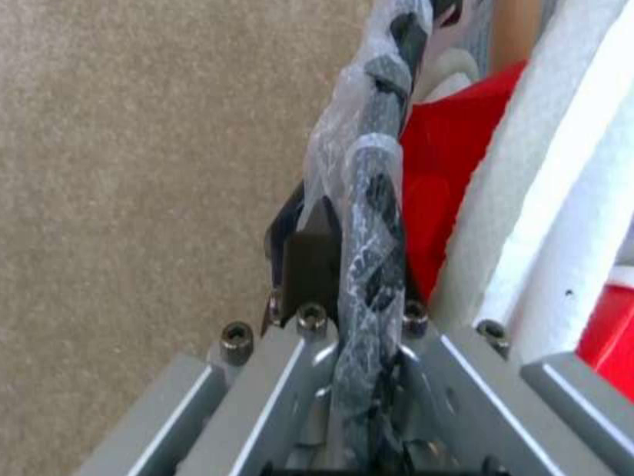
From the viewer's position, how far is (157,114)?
40.1cm

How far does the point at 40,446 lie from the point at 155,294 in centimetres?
13.6

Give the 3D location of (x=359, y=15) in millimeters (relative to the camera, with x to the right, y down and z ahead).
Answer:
(54, -217, 484)

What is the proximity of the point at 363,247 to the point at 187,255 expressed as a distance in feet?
1.031

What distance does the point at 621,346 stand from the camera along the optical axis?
0.406ft

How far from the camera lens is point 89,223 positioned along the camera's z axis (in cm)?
36.4

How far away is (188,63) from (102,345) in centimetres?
24.5

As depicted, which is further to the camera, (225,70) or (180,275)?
(225,70)

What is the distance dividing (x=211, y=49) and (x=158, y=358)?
0.870ft

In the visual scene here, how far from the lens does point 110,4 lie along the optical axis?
41.3cm

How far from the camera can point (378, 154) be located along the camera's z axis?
11.1 cm

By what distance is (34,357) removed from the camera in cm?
33.1

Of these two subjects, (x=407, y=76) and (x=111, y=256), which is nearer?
(x=407, y=76)

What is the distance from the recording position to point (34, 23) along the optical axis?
38.9 centimetres

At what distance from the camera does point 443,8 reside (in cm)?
14.2

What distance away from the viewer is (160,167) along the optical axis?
0.390 meters

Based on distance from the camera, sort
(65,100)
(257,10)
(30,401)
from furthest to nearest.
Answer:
(257,10), (65,100), (30,401)

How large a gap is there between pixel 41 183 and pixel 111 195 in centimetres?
6.8

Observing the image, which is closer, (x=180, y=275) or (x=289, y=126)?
(x=180, y=275)

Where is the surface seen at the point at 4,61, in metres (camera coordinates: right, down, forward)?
(-0.330, -0.140, 0.375)

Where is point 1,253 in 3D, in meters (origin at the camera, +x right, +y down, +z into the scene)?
(-0.300, 0.011, 0.340)

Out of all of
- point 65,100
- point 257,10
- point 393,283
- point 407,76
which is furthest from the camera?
point 257,10

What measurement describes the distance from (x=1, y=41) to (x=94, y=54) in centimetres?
9.3
